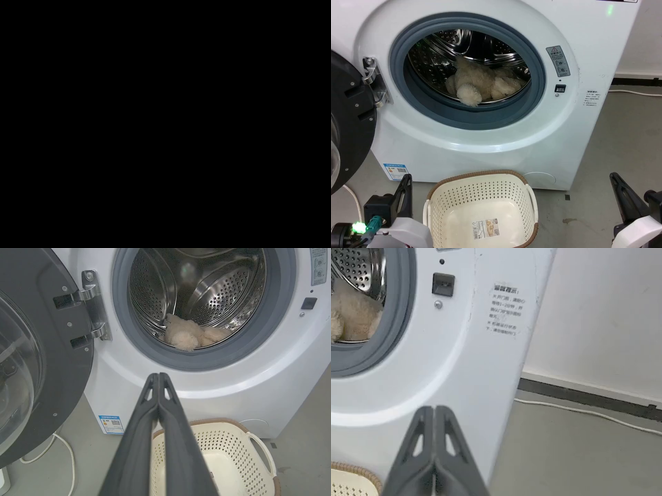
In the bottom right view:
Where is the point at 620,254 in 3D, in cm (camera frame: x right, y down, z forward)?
(27.5, -26.8, 79.8)

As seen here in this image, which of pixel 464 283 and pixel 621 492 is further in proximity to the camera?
pixel 621 492

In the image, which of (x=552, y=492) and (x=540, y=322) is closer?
(x=552, y=492)

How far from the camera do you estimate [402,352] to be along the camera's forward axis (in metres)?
0.380

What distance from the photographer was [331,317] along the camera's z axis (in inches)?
18.90

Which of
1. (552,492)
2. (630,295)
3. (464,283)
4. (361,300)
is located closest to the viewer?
(464,283)

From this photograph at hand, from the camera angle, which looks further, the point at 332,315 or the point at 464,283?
the point at 332,315

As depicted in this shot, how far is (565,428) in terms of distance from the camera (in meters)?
0.914

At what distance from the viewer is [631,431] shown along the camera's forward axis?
0.944 meters

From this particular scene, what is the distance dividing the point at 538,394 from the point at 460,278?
28.80 inches

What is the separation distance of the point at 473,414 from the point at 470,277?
162 mm

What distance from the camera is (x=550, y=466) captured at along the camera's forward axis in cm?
78.9

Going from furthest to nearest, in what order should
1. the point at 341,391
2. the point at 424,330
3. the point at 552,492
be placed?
the point at 552,492 > the point at 341,391 > the point at 424,330

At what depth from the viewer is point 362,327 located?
524 millimetres

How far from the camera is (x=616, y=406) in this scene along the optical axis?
0.984 meters

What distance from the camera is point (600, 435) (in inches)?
35.88

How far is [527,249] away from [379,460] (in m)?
0.381

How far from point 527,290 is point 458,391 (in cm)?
14.1

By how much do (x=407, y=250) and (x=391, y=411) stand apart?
0.222m

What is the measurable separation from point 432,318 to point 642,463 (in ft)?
2.377

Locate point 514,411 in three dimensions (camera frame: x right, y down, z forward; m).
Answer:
(0.050, 0.115, 0.938)

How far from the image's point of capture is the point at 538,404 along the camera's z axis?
982 mm

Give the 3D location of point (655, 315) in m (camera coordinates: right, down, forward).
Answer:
(0.376, -0.134, 0.849)
